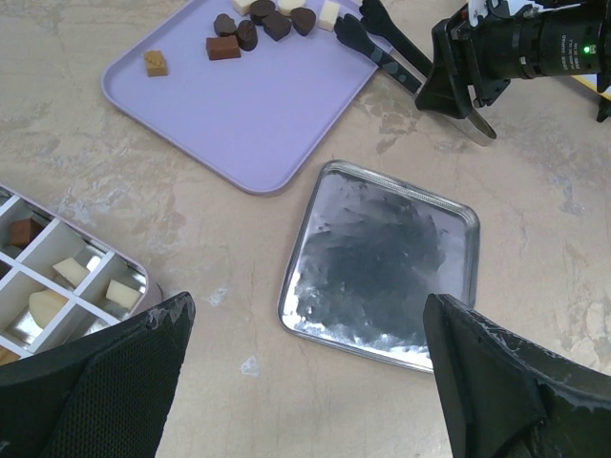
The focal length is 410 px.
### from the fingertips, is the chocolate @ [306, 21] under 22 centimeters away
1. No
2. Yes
1.

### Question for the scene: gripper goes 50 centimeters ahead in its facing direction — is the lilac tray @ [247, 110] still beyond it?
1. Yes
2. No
2.

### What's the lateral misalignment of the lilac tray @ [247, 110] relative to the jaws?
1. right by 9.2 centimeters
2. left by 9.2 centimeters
2.

